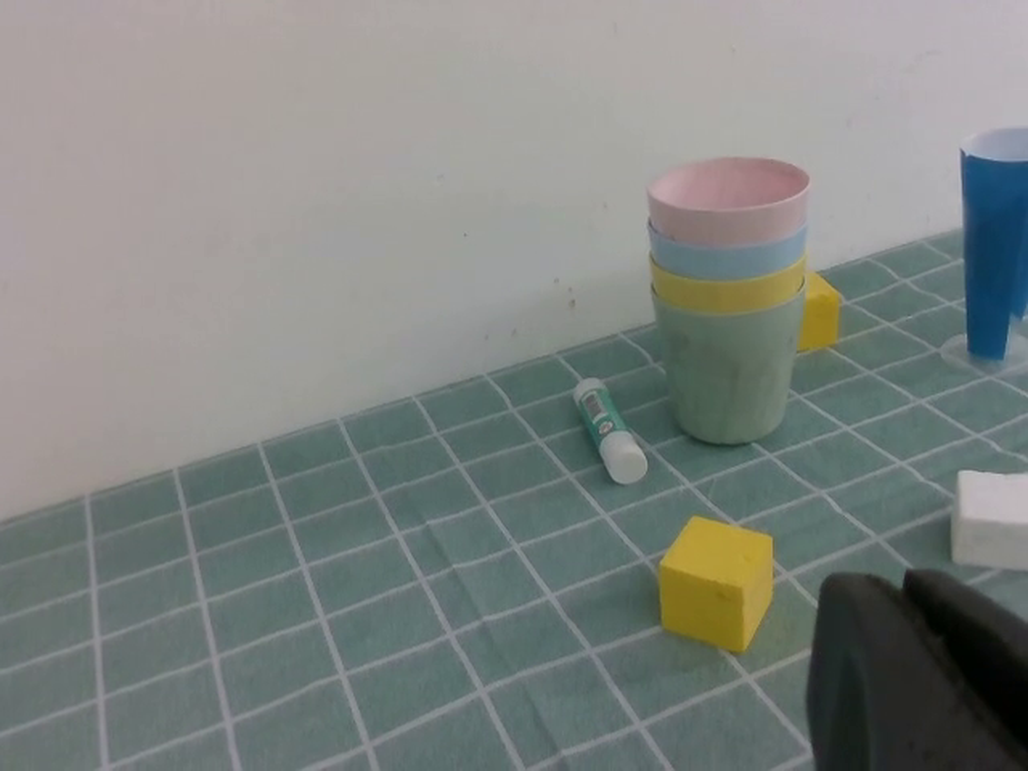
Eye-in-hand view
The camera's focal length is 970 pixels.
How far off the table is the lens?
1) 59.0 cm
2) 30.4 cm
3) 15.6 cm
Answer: 2
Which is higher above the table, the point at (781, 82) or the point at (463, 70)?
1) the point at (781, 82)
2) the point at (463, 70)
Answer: 2
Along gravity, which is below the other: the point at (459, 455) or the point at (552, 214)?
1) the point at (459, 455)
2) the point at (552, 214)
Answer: 1
